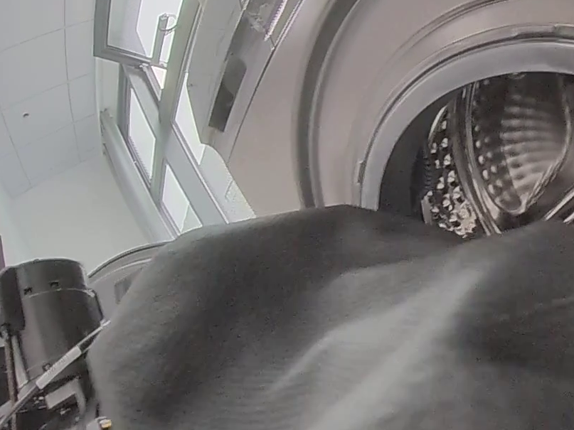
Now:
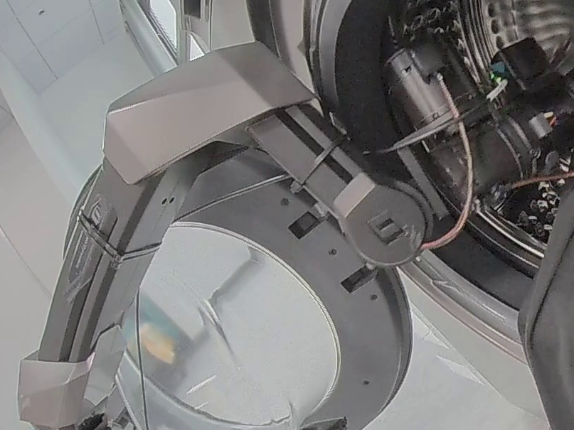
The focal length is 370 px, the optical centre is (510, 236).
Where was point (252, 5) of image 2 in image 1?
[296, 124]
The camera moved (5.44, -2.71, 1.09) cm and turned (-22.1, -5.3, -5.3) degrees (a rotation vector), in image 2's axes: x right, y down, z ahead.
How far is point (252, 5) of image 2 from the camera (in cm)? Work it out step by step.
Match in image 1: (296, 124)
Lens distortion: too large to triangulate
Depth by eye ≈ 20.3 cm
